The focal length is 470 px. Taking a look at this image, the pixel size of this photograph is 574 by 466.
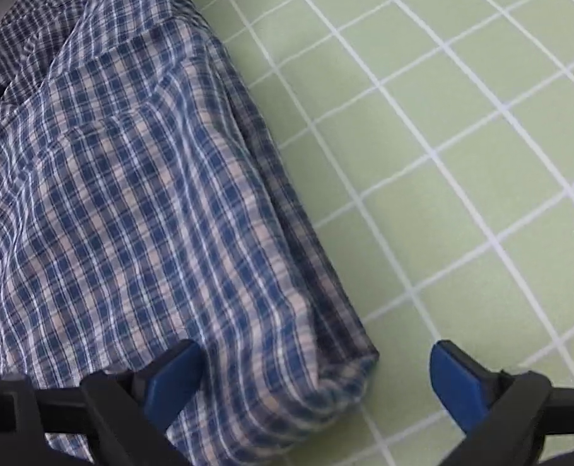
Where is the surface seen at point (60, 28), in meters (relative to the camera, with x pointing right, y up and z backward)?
(-0.190, 0.167, -0.330)

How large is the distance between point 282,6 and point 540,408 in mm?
255

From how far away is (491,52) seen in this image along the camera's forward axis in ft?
0.636

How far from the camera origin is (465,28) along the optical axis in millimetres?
204

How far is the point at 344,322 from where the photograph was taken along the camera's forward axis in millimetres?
172

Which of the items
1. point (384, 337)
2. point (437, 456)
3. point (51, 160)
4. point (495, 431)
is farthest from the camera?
point (51, 160)

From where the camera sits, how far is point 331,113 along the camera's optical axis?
218mm

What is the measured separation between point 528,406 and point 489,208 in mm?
112

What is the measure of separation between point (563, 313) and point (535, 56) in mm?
118

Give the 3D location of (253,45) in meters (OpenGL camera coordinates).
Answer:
(-0.021, 0.108, -0.256)

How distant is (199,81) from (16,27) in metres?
0.287

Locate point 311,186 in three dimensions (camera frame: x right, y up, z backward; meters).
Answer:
(0.011, 0.021, -0.209)

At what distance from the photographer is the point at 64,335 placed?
0.610 ft

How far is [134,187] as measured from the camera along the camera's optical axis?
209 millimetres

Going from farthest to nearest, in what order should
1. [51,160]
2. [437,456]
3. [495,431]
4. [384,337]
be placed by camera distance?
[51,160]
[384,337]
[437,456]
[495,431]

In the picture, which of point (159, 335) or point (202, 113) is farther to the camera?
point (202, 113)

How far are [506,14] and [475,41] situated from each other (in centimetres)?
2.5

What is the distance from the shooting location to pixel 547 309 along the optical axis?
15.1cm

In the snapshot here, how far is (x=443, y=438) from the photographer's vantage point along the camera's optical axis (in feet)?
0.498

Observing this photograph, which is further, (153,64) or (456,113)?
(153,64)

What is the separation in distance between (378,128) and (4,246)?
213mm

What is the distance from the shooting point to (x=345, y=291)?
0.610 feet

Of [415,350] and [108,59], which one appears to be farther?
[108,59]
